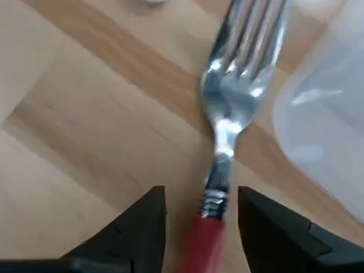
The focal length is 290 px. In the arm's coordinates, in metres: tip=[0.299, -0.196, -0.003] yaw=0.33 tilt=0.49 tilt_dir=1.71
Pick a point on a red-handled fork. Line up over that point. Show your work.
Red-handled fork: pixel (220, 155)
Spot straight below the gripper: (205, 196)
Offset right in the image ≈ 0.006 m
Offset up in the image ≈ 0.016 m
Image right, in the arm's axes = (cos(yaw), sin(yaw)) = (cos(0.33), sin(0.33)) = (0.946, 0.324)
Image up, in the arm's axes = (-sin(yaw), cos(yaw)) = (-0.324, 0.946)
Move = offset right × image right + offset up × image up = 0.006 × (0.946, 0.324) + 0.016 × (-0.324, 0.946) = (0.000, 0.017) m
New position = tip + move = (0.299, -0.196) + (0.000, 0.017) = (0.299, -0.179) m
Distance to move = √(0.000² + 0.017²) = 0.017 m
Lined up already (within 0.02 m)? 0.017 < 0.02, so yes
